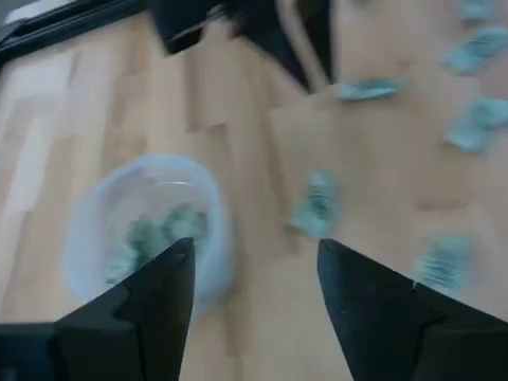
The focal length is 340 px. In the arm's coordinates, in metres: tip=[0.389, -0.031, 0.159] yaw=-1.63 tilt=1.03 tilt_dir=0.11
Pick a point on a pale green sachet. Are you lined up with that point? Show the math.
Pale green sachet: at (492, 40)
Where the gripper would land if it went straight down: (303, 355)
Offset right in the picture: about 0.202 m
Offset up in the picture: about 0.238 m
Picture right, in the arm's axes = (cos(yaw), sin(yaw)) = (cos(-1.63), sin(-1.63)) = (-0.059, -0.998)
Picture up, in the arm's axes = (-sin(yaw), cos(yaw)) = (0.998, -0.059)
Move = offset right * picture right + offset up * picture up = 0.202 * (-0.059, -0.998) + 0.238 * (0.998, -0.059) = (0.226, -0.216) m
Target = tip + move = (0.389, -0.031) + (0.226, -0.216) = (0.615, -0.247) m
Distance to move = sqrt(0.226^2 + (-0.216)^2) = 0.313 m
Lined up (within 0.02 m)? 0.313 >= 0.02, so no
